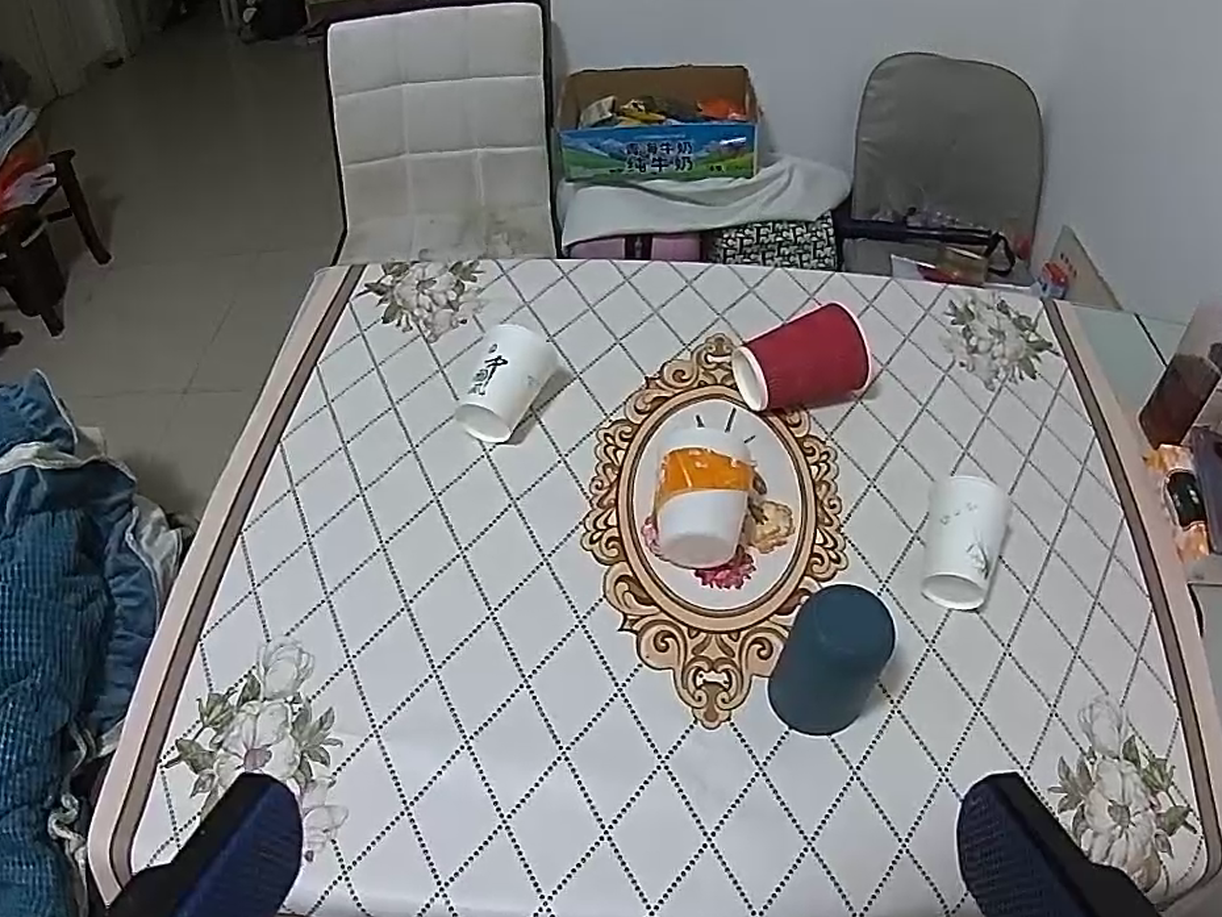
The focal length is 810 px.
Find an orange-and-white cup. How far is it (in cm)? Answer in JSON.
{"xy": [700, 490], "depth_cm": 60.0}
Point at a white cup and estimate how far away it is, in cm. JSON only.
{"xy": [964, 540], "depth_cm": 58.6}
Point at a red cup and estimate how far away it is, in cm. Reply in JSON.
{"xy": [803, 354], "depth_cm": 68.9}
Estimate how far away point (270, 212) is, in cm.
228.0
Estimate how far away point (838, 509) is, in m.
0.666
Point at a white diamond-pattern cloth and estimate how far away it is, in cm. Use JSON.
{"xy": [488, 701], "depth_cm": 56.0}
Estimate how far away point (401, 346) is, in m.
0.783
